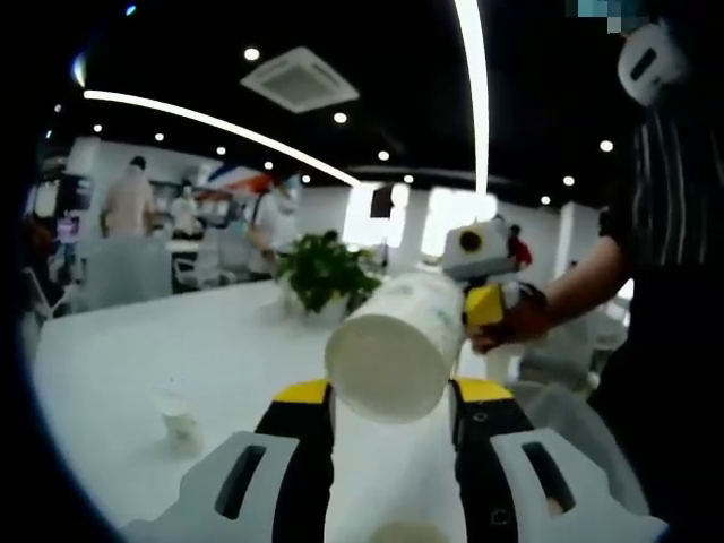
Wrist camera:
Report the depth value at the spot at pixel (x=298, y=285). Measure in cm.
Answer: 79 centimetres
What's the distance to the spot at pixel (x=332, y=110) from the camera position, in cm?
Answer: 278 centimetres
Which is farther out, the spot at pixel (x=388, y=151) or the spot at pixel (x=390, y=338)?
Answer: The spot at pixel (x=388, y=151)
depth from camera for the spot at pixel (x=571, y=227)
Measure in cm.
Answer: 361 centimetres
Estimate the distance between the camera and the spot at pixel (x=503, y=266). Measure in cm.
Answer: 24 centimetres
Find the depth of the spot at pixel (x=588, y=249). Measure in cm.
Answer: 343 centimetres
